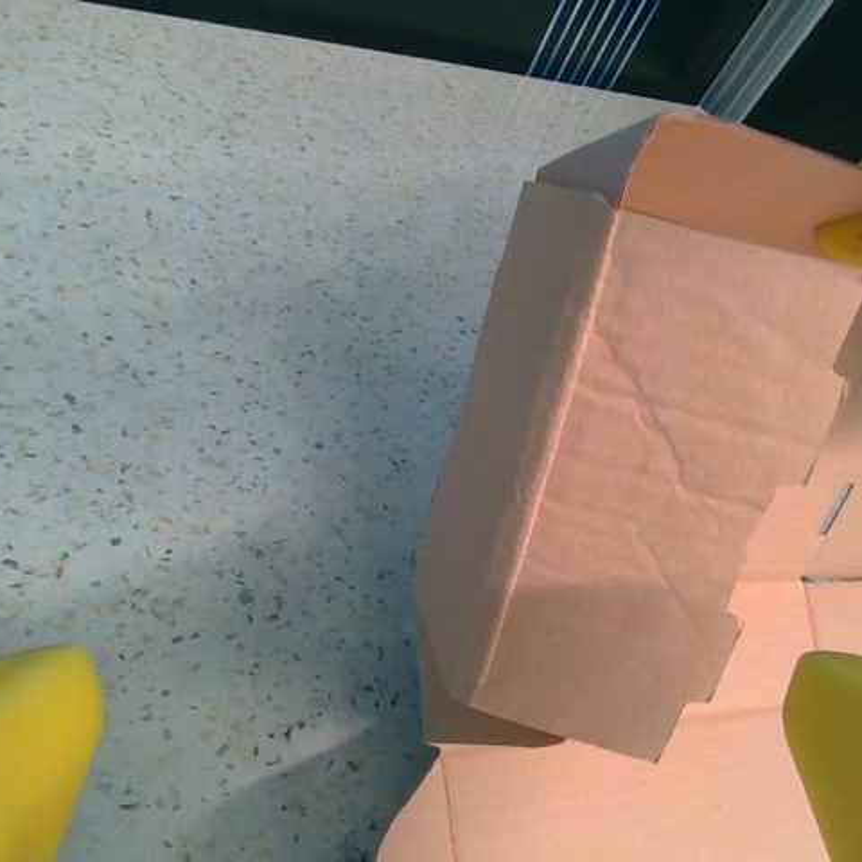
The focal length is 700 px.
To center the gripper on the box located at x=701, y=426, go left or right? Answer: For the box located at x=701, y=426, it's right.
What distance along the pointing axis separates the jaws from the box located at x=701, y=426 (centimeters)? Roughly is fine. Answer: 4 cm or so.
